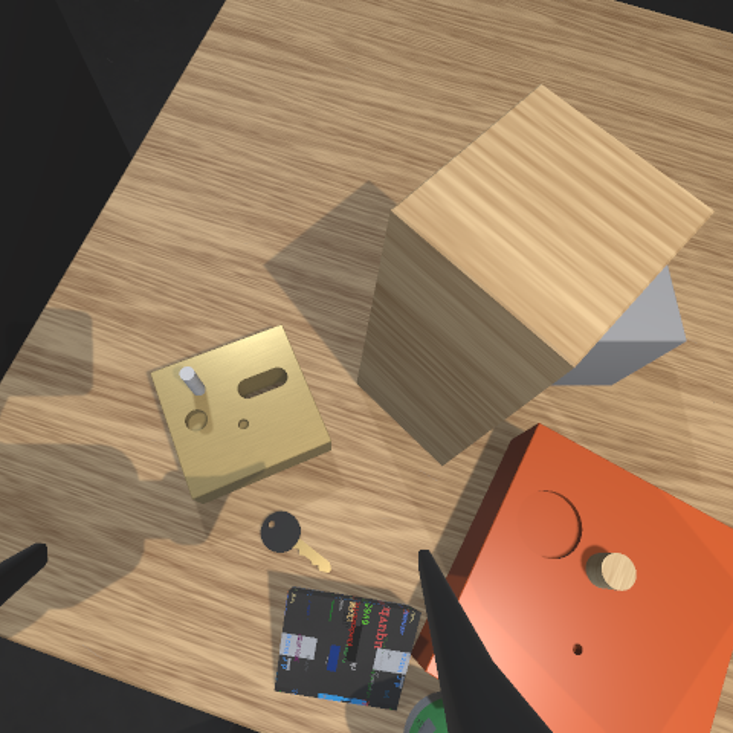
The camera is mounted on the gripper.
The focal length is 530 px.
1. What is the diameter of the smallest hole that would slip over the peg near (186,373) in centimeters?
Roughly 0.8 cm.
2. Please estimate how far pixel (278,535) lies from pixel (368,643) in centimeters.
Roughly 8.1 cm.
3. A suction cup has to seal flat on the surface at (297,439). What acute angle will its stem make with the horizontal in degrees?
Roughly 90 deg.
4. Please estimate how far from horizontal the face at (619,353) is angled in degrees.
Roughly 90 deg.
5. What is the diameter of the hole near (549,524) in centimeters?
Roughly 3.6 cm.
